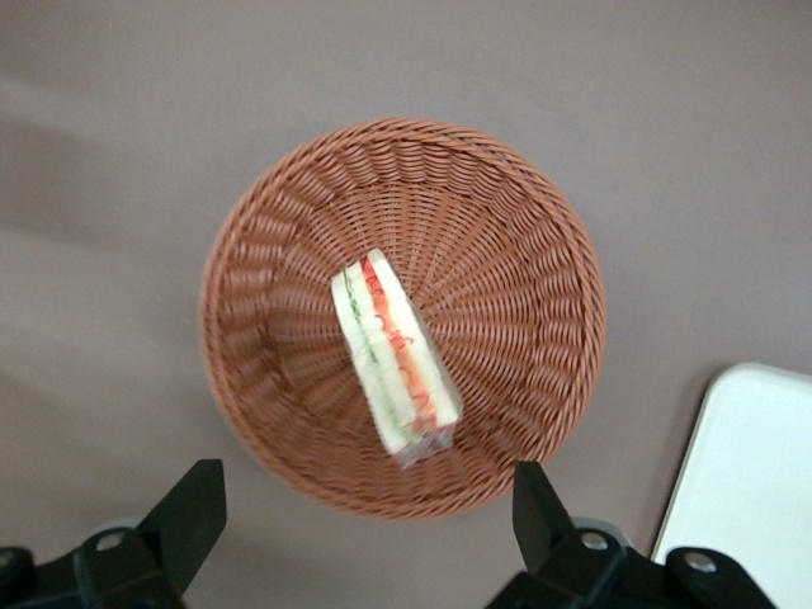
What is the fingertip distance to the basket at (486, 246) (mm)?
258 millimeters.
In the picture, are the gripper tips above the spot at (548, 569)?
Yes.
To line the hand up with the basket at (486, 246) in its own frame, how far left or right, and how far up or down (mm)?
74 millimeters to the right, then 65 millimeters up.
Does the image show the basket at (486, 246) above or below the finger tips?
Above.
